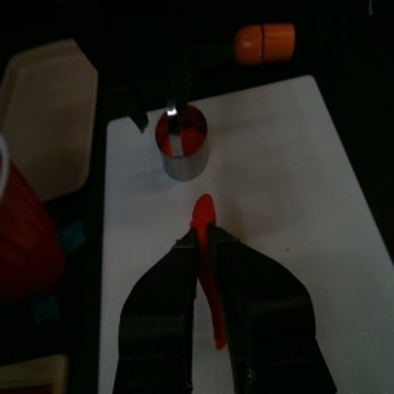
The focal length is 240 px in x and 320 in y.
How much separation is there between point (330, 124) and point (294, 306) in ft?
0.941

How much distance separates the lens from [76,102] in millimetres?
380

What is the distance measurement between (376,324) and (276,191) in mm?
131

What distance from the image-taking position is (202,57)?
38.0 cm

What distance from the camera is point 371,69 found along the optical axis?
0.331m

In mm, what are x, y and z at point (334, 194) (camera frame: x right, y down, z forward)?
(154, -3, 267)

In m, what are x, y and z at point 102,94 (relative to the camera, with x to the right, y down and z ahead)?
(-0.148, -0.121, 0.375)

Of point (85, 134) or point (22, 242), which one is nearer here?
point (22, 242)

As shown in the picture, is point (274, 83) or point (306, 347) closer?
point (306, 347)

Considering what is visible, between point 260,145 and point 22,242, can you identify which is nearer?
point 22,242

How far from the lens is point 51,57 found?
43.6 cm

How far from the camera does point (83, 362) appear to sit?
9.18 inches

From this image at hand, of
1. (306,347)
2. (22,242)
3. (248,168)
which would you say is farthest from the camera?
(248,168)

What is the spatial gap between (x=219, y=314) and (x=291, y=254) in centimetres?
14.1

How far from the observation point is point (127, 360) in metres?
0.069

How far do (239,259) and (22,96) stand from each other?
463 mm

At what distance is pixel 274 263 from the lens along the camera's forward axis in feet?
0.300

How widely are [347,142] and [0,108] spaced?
517 millimetres

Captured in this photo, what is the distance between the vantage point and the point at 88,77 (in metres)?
0.400

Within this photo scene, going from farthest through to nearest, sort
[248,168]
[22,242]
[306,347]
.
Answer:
1. [248,168]
2. [22,242]
3. [306,347]

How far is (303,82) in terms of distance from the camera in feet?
1.099

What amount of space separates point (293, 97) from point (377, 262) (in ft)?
0.599

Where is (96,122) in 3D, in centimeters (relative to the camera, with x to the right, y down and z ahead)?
(-14.9, -8.4, 35.4)
